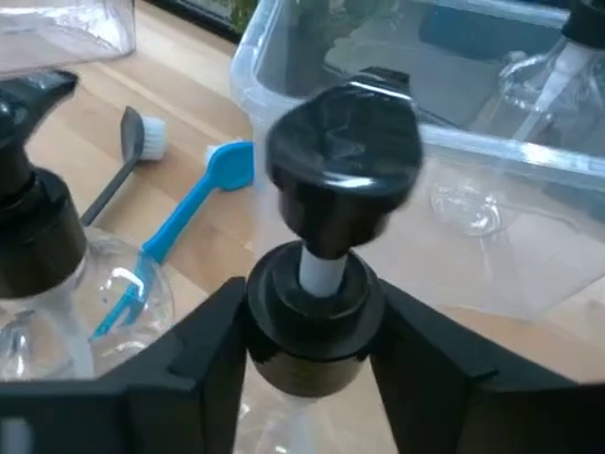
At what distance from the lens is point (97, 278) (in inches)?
4.99

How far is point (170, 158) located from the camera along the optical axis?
355 mm

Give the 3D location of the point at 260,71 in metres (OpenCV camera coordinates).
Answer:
(-0.021, -0.077, 0.199)

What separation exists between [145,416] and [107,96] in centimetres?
43.4

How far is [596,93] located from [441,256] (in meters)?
0.148

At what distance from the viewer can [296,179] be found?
6.2 cm

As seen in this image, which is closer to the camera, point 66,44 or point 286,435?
point 286,435

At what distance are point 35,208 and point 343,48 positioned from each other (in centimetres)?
28.4

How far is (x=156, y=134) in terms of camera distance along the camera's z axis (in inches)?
13.13

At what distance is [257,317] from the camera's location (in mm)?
84

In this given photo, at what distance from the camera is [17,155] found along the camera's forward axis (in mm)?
83

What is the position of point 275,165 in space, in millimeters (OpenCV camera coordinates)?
(-4, -10, 64)

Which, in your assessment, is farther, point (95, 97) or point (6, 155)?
point (95, 97)

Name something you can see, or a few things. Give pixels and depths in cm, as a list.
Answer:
- bin (477, 189): 20.9 cm

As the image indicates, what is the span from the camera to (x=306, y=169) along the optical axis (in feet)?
0.201

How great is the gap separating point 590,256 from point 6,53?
1.819 feet

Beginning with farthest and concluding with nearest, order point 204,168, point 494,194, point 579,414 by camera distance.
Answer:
point 204,168
point 494,194
point 579,414

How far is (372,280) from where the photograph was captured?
3.59 inches
